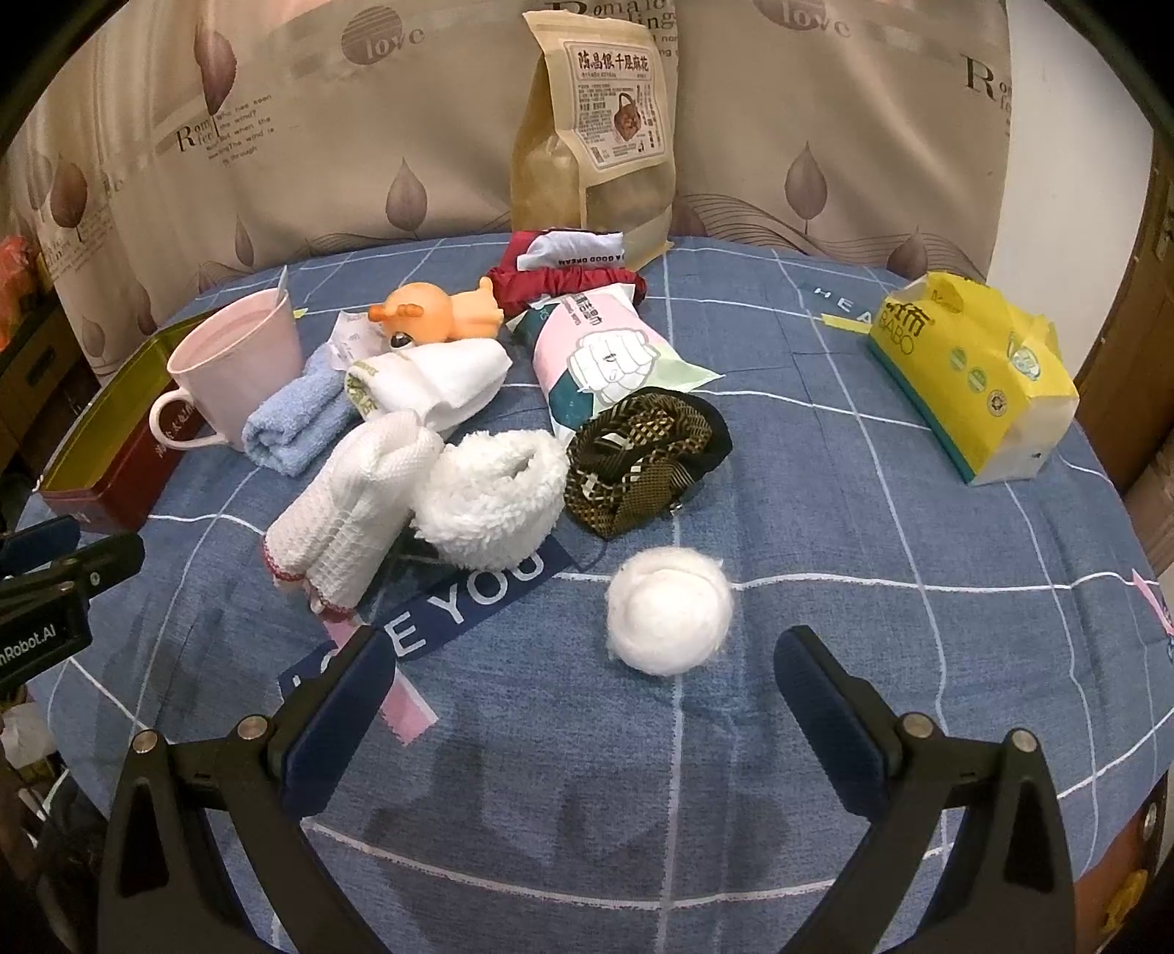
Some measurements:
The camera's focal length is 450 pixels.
> where is the mug at pixel <235, 368> relative to the cotton ball at pixel <668, 610> in camera left/right, up/down, forward/back terms? Use millimetres. Count right and down and forward as positive.
(-227, -111, 55)
> Relative to where the cotton ball is, is the whole brown snack bag at pixel <595, 125> closer to the lens or farther from it?
farther
> Answer right or left: where is the whole brown snack bag at pixel <595, 125> relative to the mug in the photo?
right
